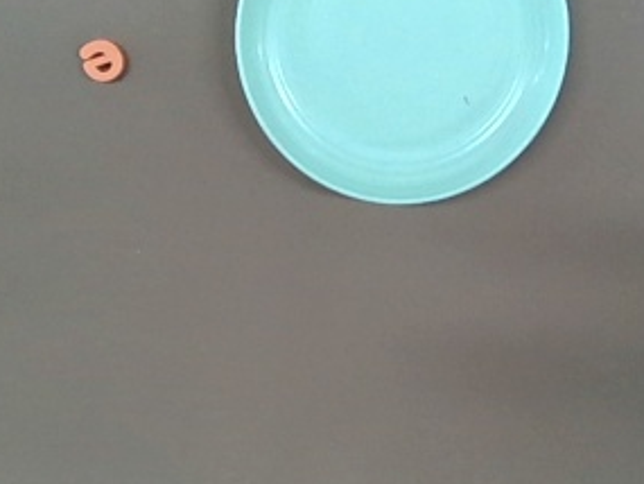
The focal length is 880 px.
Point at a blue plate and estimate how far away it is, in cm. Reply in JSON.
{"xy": [403, 1], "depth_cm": 53.2}
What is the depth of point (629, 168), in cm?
56.7
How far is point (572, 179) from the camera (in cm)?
56.8
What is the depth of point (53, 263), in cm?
57.9
